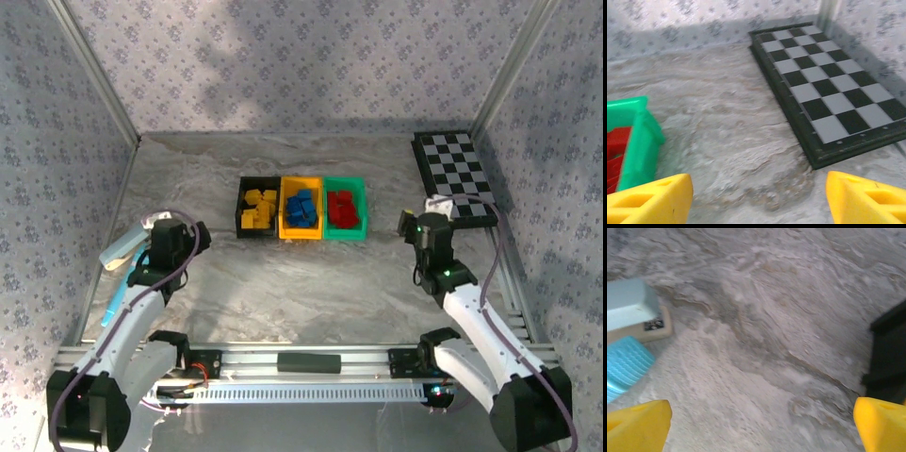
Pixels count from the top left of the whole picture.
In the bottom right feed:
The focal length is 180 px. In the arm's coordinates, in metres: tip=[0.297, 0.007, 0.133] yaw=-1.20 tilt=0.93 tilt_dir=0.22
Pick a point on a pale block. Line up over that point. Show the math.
Pale block: pixel (625, 302)
Where the gripper would land: (739, 421)
Gap right in the image ≈ -0.115 m
Gap up in the image ≈ 0.094 m
Image right, in the arm's axes = (cos(yaw), sin(yaw)) = (cos(-1.20), sin(-1.20)) = (0.362, -0.932)
Image up, in the arm's axes = (-sin(yaw), cos(yaw)) = (0.932, 0.362)
Move = gap right * image right + gap up * image up = -0.115 * (0.362, -0.932) + 0.094 * (0.932, 0.362) = (0.046, 0.141) m
Target = tip + move = (0.297, 0.007) + (0.046, 0.141) = (0.343, 0.148) m
Distance to move = sqrt(0.046^2 + 0.141^2) = 0.148 m
Lined up before the move (within 0.02 m)? 0.148 >= 0.02, so no
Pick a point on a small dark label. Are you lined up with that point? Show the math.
Small dark label: pixel (654, 324)
Where the gripper would land: (739, 421)
Gap right in the image ≈ -0.107 m
Gap up in the image ≈ 0.101 m
Image right, in the arm's axes = (cos(yaw), sin(yaw)) = (cos(-1.20), sin(-1.20)) = (0.362, -0.932)
Image up, in the arm's axes = (-sin(yaw), cos(yaw)) = (0.932, 0.362)
Move = gap right * image right + gap up * image up = -0.107 * (0.362, -0.932) + 0.101 * (0.932, 0.362) = (0.055, 0.136) m
Target = tip + move = (0.297, 0.007) + (0.055, 0.136) = (0.352, 0.143) m
Distance to move = sqrt(0.055^2 + 0.136^2) = 0.147 m
Lined up (within 0.02 m)? 0.147 >= 0.02, so no
